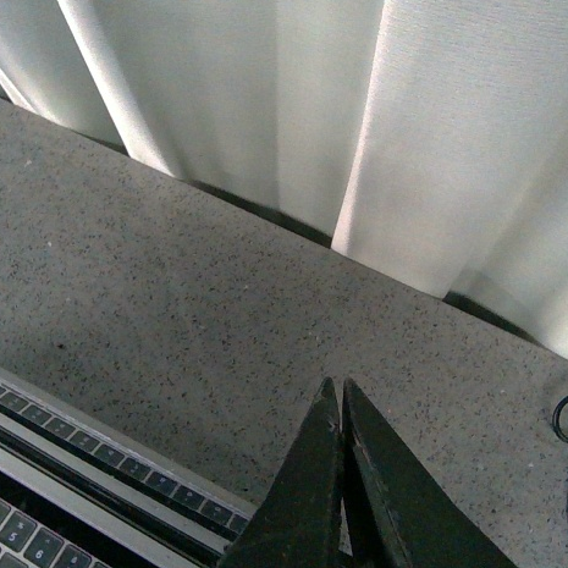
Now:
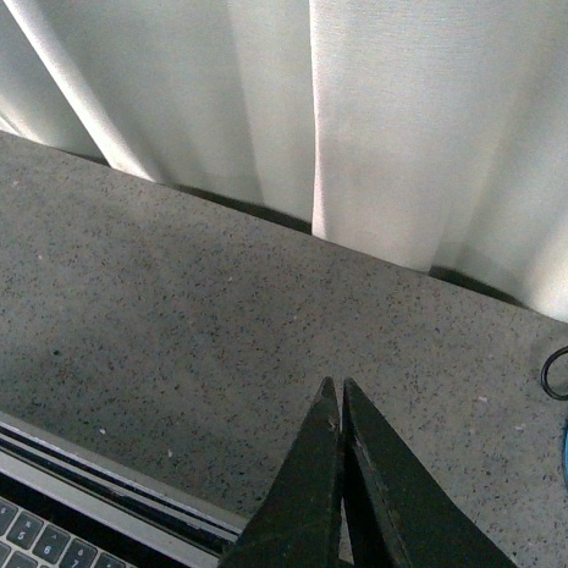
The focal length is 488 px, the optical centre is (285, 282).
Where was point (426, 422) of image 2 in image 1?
[435, 453]
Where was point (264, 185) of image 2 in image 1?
[283, 190]
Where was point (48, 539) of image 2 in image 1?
[40, 543]
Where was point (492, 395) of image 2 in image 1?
[502, 431]
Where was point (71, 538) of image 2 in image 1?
[65, 543]
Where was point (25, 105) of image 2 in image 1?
[47, 84]
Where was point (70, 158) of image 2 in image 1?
[88, 142]
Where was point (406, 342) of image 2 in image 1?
[419, 369]
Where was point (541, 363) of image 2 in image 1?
[553, 404]
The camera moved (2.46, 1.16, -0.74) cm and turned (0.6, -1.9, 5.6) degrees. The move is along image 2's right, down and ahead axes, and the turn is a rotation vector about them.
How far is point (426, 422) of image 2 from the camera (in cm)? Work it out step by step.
In image 1: (435, 453)
Lens distortion: small
Without the rotation = (435, 453) rotated by (-0.6, 1.9, -5.6) degrees = (470, 444)
Disparity in x = 470 − 426 = 44 px
Pixels from centre = 470 − 285 = 185 px
Depth = (focal length × move right − pixels from centre × move ahead) ÷ disparity = (488 × 2.46 − 185 × (-0.74)) ÷ 44 = (1200.48 − (-136.9)) ÷ 44 = 1337.38 ÷ 44 = 30.4 cm
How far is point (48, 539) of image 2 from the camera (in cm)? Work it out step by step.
In image 1: (40, 543)
Lens distortion: small
Without the rotation = (40, 543) rotated by (-0.6, 1.9, -5.6) degrees = (85, 567)
Disparity in x = 85 − 48 = 37 px
Pixels from centre = 85 − 285 = -200 px
Depth = (focal length × move right − pixels from centre × move ahead) ÷ disparity = (488 × 2.46 − (-200) × (-0.74)) ÷ 37 = (1200.48 − 148) ÷ 37 = 1052.48 ÷ 37 = 28.4 cm
